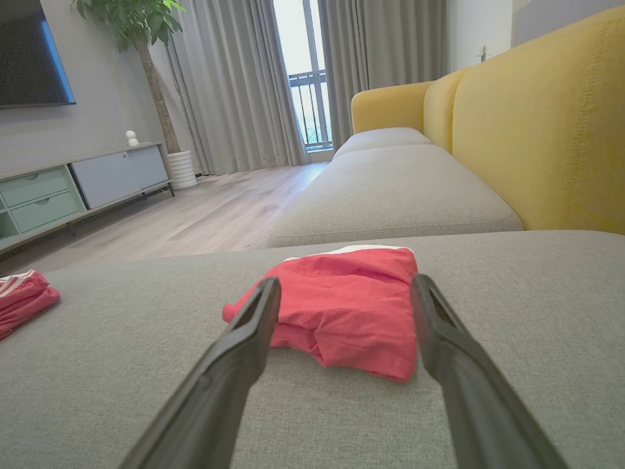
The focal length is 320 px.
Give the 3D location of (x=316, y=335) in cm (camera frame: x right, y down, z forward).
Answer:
(0.3, 7.5, 23.2)

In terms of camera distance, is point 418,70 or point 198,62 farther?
point 198,62

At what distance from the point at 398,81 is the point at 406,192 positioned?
3.132 metres

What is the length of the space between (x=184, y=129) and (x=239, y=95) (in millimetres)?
749

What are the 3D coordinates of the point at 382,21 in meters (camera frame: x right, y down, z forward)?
(0.699, -2.112, 3.270)

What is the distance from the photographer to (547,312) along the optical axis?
0.263 meters

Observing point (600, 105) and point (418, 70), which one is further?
point (418, 70)

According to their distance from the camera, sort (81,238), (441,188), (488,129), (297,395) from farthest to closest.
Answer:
(81,238), (488,129), (441,188), (297,395)

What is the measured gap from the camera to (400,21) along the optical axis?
3235 millimetres

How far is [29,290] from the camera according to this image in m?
0.420

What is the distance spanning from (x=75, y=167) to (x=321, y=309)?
2.591m

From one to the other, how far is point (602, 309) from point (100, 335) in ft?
1.621

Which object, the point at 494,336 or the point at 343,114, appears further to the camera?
the point at 343,114

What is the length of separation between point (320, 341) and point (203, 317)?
16.4 centimetres

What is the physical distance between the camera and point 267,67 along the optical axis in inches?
144.49

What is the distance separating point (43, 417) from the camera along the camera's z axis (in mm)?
258

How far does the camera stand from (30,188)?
1977 millimetres

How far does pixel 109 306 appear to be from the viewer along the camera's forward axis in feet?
1.344

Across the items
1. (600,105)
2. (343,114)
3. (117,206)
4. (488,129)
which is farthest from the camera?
(343,114)

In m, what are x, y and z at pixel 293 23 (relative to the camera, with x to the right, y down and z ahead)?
(-0.197, -2.243, 3.583)

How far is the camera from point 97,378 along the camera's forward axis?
0.942 feet

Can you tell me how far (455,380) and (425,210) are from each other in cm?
62.9

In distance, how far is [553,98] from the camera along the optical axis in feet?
1.776
